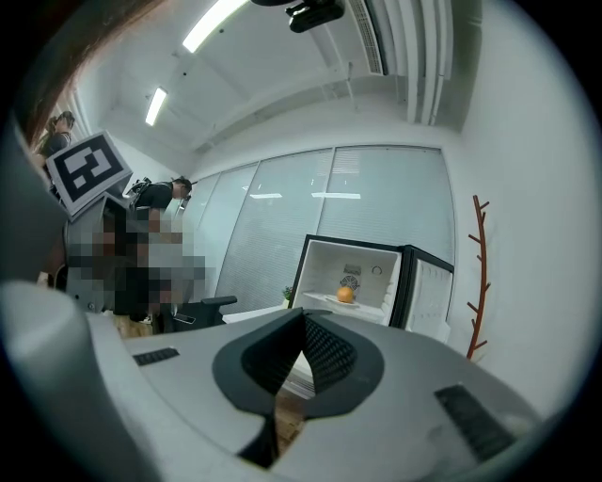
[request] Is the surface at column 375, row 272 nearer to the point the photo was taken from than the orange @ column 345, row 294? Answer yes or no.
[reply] No.
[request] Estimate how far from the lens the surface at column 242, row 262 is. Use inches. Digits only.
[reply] 55.9
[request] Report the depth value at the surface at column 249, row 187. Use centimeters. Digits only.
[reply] 174.3
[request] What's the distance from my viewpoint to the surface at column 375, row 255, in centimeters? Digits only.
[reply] 54.4
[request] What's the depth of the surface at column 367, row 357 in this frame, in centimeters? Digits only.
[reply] 4.7
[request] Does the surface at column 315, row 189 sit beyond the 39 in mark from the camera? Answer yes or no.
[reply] Yes.
